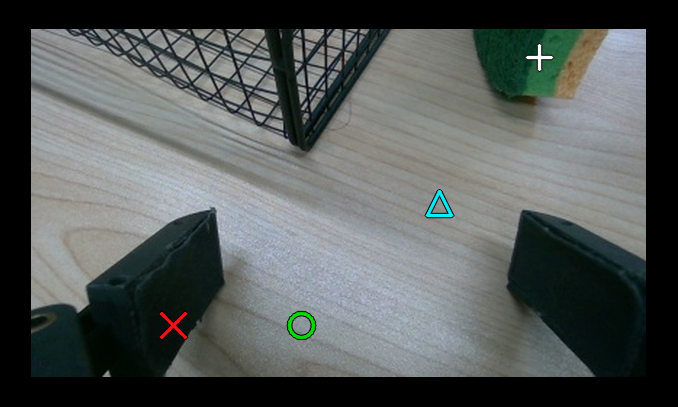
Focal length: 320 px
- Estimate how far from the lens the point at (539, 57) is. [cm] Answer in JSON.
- {"estimate_cm": 10.6}
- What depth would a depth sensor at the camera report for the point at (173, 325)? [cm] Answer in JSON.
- {"estimate_cm": 6.5}
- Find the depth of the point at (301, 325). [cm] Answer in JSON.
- {"estimate_cm": 9.1}
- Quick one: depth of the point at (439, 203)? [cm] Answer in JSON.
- {"estimate_cm": 10.8}
